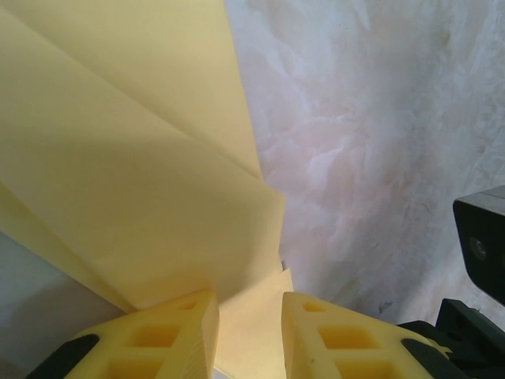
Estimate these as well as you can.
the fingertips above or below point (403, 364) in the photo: Above.
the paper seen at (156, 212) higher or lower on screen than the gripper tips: Higher.
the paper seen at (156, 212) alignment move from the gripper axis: Left by 23 millimetres / up by 34 millimetres.
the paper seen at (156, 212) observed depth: 76 millimetres.
